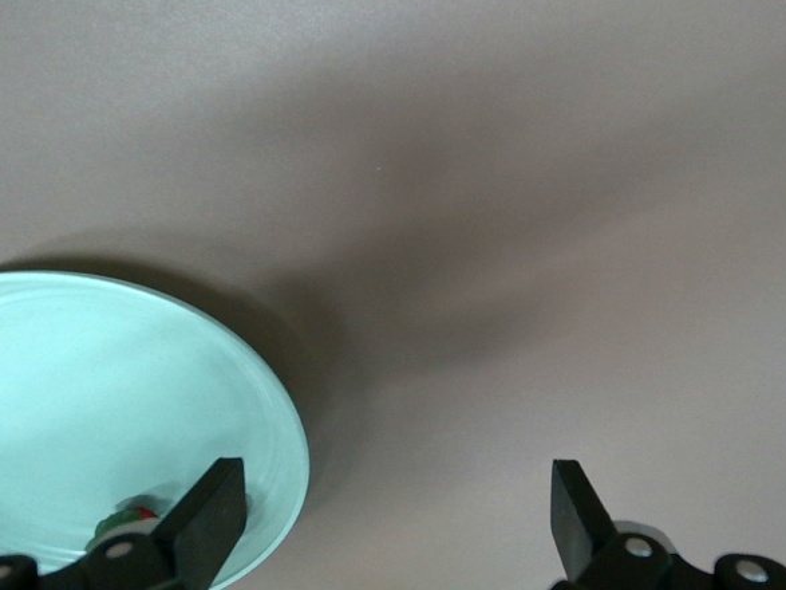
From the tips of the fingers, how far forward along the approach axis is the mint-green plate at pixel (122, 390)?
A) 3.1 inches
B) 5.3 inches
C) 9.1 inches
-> A)
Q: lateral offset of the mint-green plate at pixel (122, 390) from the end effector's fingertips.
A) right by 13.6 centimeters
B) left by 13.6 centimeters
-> B)
